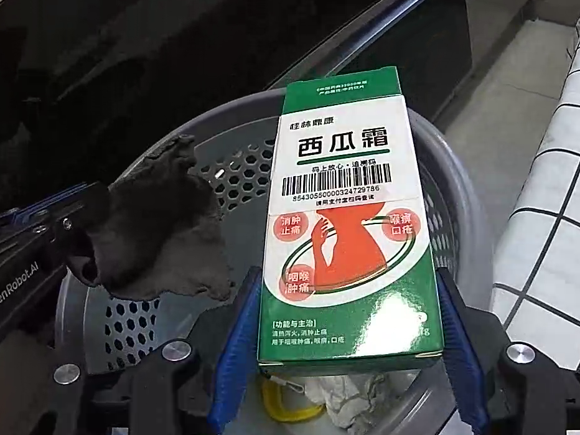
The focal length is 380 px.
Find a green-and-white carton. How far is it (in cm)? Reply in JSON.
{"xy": [351, 300], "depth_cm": 10.2}
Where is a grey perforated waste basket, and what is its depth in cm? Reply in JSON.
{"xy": [122, 329], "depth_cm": 23.1}
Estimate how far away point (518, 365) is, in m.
0.070
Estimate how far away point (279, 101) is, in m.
0.269
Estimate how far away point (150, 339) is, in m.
0.255
